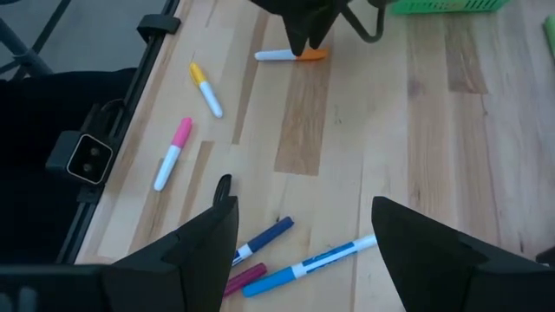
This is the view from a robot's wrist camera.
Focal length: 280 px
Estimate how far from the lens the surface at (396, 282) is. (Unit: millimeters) 88mm.
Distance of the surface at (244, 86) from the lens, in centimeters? 33.8cm.
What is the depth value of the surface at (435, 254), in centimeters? 6.9cm.
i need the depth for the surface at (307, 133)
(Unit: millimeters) 305mm.
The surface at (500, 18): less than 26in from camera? Yes.
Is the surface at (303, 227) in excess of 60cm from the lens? No.
